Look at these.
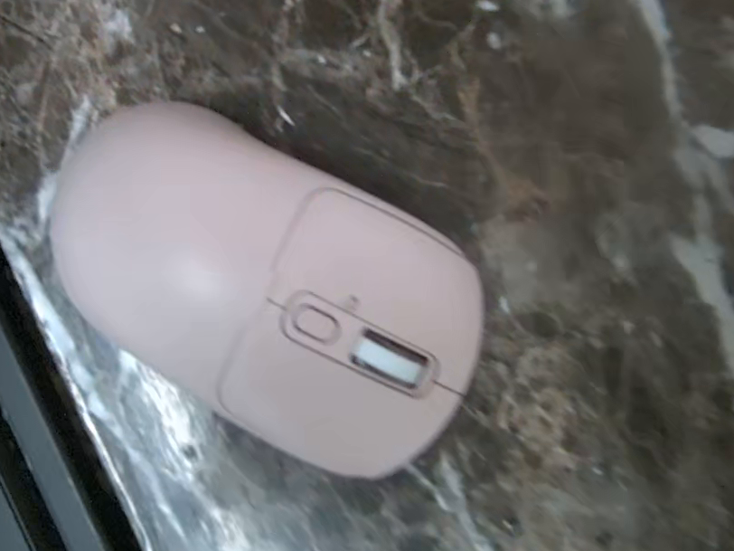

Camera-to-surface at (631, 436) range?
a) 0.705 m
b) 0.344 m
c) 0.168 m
c)
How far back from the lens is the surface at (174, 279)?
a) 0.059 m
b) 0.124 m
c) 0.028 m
b)
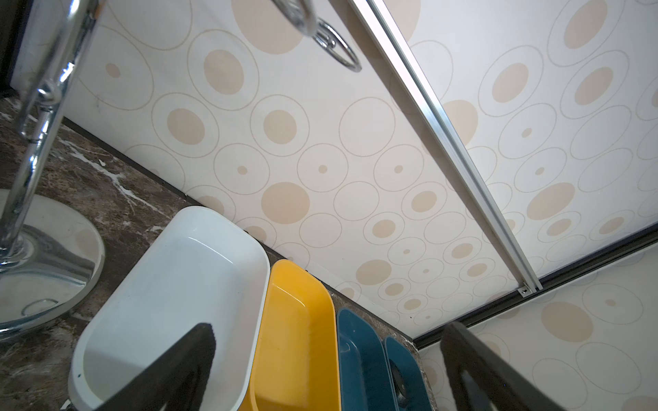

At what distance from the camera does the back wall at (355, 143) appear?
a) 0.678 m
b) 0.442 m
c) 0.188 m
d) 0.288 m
b)
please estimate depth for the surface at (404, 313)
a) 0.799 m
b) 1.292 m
a)
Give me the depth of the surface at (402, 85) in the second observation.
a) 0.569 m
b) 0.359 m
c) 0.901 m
b)
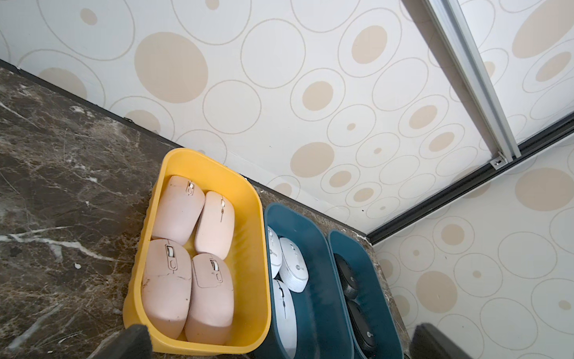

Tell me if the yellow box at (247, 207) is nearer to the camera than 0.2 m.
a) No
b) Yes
a)
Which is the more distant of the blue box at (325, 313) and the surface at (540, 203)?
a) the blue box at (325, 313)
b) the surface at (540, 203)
b)
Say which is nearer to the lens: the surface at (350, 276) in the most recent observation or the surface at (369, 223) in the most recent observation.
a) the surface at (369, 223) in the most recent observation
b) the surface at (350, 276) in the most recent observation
b)
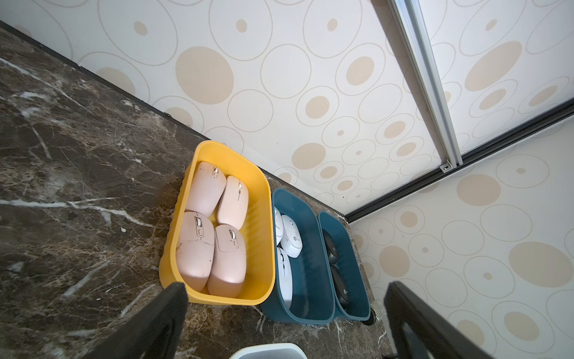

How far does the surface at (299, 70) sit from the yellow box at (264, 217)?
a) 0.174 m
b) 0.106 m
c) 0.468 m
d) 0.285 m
d)
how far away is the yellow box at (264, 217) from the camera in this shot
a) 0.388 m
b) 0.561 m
a)
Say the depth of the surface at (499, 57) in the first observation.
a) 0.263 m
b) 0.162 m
b)
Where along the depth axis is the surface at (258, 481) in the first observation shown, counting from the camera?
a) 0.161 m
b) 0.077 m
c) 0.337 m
a)
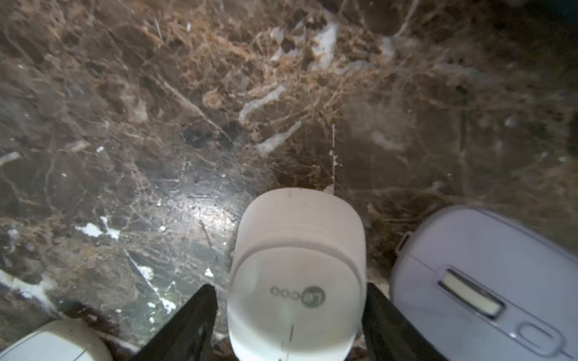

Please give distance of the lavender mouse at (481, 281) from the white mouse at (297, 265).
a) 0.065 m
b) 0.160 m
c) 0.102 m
a)
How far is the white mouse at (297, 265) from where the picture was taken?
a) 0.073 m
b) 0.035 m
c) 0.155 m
a)
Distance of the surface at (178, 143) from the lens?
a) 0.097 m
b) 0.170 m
a)
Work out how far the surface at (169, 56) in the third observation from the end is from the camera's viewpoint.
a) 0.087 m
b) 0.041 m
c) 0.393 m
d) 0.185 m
c)
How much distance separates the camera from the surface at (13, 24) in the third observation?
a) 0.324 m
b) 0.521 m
a)
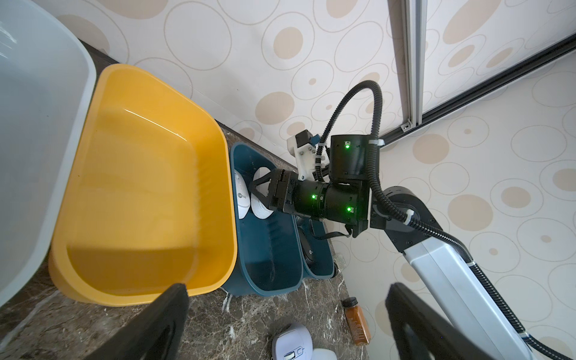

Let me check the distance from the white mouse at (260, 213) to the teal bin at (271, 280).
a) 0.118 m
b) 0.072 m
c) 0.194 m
a)
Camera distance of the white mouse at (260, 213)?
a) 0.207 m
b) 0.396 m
b)
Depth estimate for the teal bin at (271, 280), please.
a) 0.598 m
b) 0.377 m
b)
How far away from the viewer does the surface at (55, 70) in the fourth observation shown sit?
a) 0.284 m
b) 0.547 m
a)
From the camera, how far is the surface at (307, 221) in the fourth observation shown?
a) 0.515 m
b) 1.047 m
a)
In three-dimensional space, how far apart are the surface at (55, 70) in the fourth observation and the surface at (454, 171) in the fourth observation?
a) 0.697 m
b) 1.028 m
b)
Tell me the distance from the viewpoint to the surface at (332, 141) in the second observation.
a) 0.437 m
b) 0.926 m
a)
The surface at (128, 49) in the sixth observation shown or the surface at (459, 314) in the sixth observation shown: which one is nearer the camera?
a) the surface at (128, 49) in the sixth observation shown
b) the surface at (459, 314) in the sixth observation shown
b)
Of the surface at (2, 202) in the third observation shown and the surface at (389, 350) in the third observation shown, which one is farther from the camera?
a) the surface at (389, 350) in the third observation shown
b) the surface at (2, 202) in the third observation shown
a)
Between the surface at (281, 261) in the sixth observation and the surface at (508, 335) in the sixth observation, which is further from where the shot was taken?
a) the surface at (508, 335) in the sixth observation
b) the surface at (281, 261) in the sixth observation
b)
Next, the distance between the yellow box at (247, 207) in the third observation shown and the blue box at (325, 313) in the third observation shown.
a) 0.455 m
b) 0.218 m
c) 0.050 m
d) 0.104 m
b)
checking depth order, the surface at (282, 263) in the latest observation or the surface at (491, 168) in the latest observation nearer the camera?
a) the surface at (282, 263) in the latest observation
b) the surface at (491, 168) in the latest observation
a)
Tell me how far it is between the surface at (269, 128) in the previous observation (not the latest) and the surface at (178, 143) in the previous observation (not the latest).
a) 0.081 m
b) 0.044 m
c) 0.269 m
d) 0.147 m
b)
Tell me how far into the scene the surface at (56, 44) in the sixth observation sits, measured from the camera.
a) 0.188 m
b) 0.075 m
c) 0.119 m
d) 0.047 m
a)
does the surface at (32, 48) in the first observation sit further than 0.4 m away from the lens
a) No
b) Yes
a)
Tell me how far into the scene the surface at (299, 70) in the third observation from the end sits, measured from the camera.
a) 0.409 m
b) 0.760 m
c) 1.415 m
a)
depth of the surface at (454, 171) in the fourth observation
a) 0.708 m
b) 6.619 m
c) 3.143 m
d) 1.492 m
a)
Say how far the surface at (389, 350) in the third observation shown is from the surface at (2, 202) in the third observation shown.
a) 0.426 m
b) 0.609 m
b)
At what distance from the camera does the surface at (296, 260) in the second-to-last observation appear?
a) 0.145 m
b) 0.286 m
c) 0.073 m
c)
